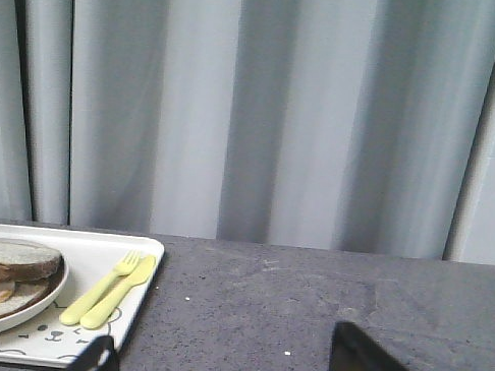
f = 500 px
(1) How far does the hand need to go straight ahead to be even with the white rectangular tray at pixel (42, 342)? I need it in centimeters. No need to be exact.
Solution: 32
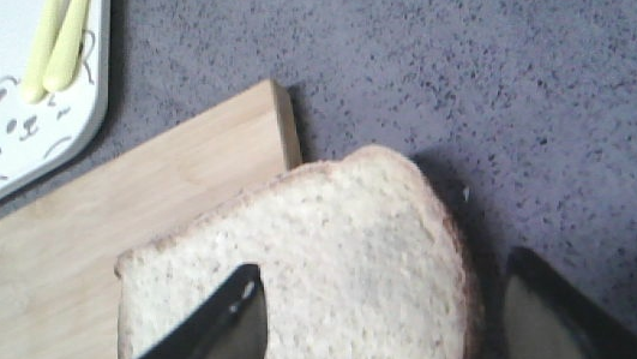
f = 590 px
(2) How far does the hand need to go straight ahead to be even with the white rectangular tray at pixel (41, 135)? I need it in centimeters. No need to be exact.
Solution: 25
